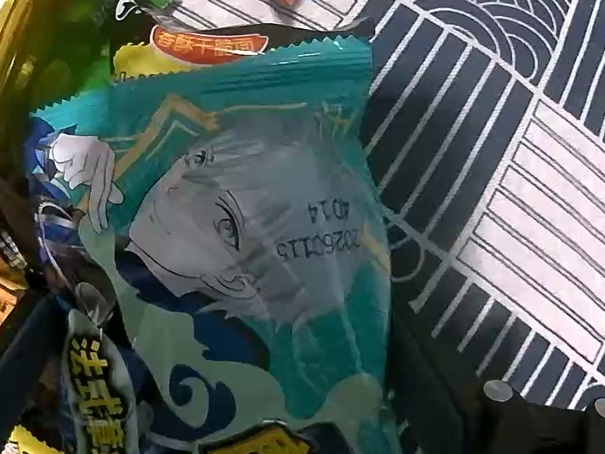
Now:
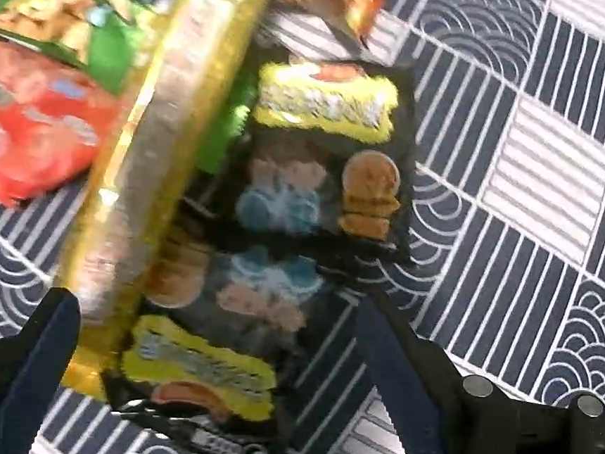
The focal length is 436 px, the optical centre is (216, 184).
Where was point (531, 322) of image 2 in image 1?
hidden
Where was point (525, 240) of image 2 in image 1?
[516, 322]
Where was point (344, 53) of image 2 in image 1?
[271, 17]
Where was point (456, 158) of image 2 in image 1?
[426, 187]
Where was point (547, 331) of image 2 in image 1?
out of view
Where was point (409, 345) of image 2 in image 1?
on the gripper
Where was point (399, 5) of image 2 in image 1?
out of view
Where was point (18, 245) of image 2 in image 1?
out of view
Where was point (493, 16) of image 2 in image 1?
out of view
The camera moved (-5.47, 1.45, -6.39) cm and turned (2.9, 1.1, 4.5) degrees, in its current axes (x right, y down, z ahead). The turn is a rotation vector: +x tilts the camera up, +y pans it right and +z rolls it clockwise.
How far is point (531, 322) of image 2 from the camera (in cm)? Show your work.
Match in image 1: hidden, so can't triangulate
Estimated depth ≈ 15.8 cm
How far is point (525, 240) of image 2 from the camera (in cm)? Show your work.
Match in image 1: (516, 322)
Lens distortion: too large to triangulate
Estimated depth ≈ 17.1 cm
